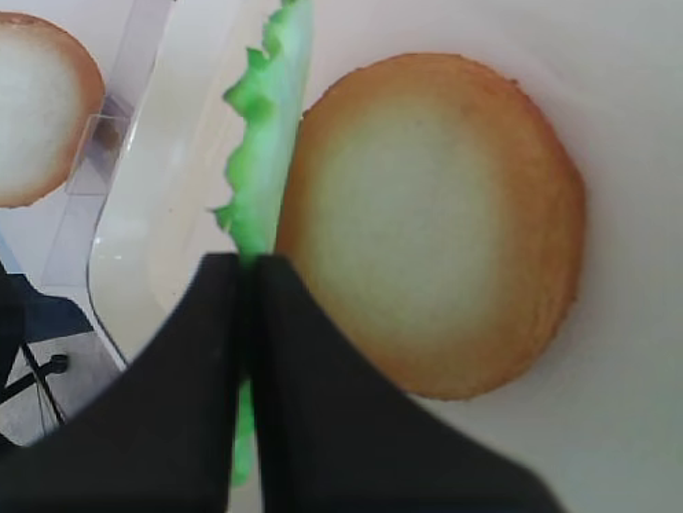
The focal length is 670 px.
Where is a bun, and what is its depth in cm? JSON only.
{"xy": [430, 217], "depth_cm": 17.8}
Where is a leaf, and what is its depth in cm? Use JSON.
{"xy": [265, 128], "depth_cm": 12.4}
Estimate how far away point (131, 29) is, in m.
0.323
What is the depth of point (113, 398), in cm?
7.4
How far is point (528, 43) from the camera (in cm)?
17.7
